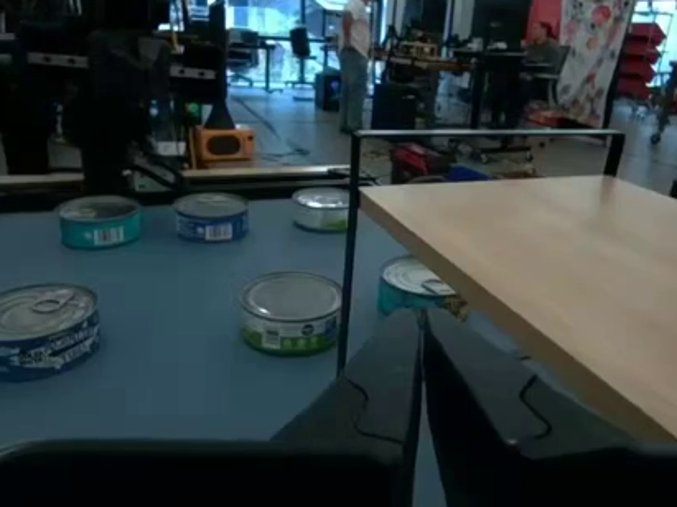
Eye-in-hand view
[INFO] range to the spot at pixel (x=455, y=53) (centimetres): 389.8
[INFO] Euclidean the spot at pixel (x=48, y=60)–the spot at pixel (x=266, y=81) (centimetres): 395.0
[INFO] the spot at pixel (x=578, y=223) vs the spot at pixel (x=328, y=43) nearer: spot at pixel (x=578, y=223)
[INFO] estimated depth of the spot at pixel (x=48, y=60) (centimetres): 50.2
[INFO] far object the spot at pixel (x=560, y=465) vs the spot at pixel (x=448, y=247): spot at pixel (x=448, y=247)
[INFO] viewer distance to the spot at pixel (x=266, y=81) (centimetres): 425.8
